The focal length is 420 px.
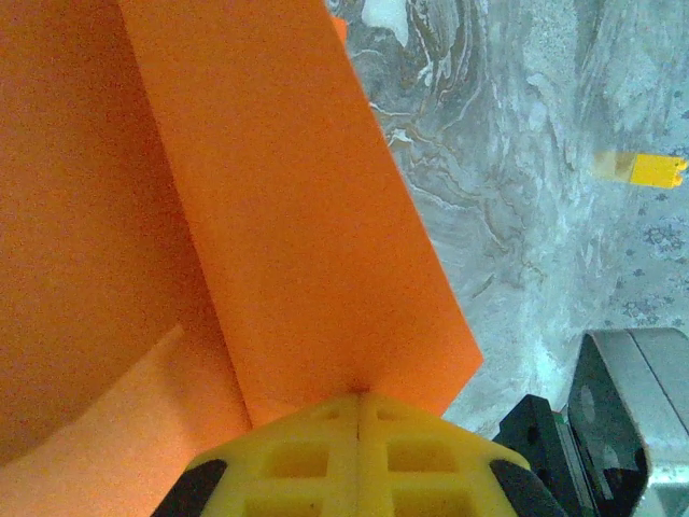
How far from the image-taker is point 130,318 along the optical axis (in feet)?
0.279

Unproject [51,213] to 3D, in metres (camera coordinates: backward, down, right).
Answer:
(-0.070, -0.008, -0.050)

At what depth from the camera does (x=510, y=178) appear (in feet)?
0.697

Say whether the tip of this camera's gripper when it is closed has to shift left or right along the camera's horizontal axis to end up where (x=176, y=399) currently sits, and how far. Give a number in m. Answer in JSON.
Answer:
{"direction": "left", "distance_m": 0.042}

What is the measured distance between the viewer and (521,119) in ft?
0.668

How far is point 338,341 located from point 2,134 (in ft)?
0.218

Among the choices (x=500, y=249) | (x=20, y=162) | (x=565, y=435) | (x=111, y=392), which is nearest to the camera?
(x=20, y=162)

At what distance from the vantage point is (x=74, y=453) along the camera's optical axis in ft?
0.275

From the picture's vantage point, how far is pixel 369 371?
0.091 meters

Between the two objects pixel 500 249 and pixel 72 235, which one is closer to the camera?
pixel 72 235

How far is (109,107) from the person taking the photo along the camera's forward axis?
0.073 m

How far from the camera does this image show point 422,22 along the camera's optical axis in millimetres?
130

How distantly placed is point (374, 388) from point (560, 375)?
43.2 cm

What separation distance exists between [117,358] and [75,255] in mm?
23

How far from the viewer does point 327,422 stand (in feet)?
0.250

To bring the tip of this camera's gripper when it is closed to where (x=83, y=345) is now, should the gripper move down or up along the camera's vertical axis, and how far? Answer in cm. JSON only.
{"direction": "up", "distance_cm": 1.9}

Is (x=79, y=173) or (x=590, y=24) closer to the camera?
(x=79, y=173)

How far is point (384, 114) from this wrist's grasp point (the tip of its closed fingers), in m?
0.087

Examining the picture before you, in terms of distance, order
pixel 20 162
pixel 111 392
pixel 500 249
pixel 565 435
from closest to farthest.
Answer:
pixel 20 162, pixel 111 392, pixel 565 435, pixel 500 249

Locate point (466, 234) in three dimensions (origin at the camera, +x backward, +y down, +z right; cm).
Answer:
(-19.2, -1.1, 5.3)

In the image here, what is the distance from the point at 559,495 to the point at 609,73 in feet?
0.945

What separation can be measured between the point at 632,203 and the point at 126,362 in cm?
58.3

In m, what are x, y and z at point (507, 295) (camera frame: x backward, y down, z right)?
(-0.257, 0.022, 0.096)

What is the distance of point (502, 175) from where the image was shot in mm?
205

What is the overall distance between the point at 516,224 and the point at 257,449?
20.7cm

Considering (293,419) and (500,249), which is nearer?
(293,419)

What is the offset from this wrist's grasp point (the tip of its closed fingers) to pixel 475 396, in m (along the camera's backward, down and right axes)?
(-0.169, 0.051, 0.077)
